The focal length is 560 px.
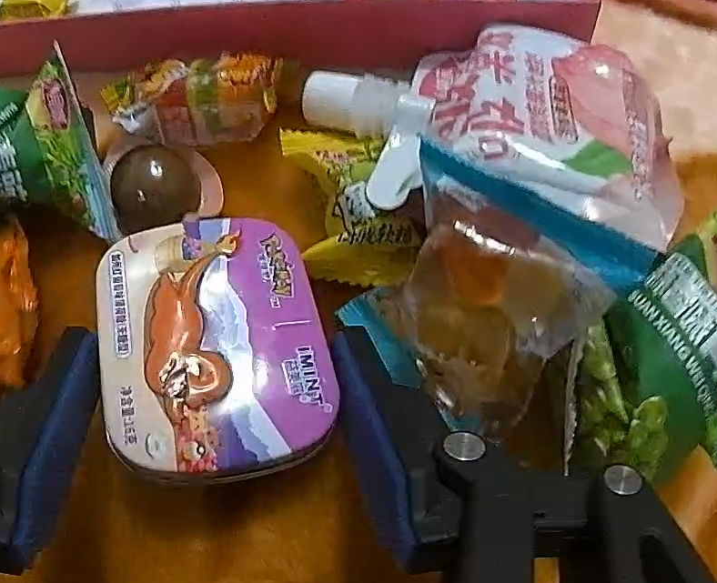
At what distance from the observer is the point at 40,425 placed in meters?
0.079

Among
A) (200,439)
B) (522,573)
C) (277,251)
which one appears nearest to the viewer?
(522,573)

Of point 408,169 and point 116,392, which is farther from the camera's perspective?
point 408,169

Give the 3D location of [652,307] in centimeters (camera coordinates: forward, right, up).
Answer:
(10.2, 6.0, -0.6)

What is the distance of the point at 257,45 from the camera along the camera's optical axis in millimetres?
162

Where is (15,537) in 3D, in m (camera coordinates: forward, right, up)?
(0.061, -0.044, -0.036)

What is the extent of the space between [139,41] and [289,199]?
0.077 metres

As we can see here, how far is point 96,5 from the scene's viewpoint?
0.195 metres

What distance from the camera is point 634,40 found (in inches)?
7.03

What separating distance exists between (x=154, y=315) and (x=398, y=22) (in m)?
0.109

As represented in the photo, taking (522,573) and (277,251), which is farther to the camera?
(277,251)

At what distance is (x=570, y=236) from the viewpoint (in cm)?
9.7

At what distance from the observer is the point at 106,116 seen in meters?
0.170

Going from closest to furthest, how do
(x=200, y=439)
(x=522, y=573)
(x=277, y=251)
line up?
(x=522, y=573) → (x=200, y=439) → (x=277, y=251)

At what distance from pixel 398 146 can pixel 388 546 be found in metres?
0.095

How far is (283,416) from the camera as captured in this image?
10.4 centimetres

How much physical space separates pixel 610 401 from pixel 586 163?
1.94 inches

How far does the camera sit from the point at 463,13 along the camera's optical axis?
5.79 inches

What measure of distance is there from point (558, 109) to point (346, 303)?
0.071 metres

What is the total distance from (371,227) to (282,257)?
0.024m

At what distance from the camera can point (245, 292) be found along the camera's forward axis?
0.377 ft

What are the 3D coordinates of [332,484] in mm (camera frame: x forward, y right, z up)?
(122, -4, -44)

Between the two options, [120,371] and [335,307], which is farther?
[335,307]
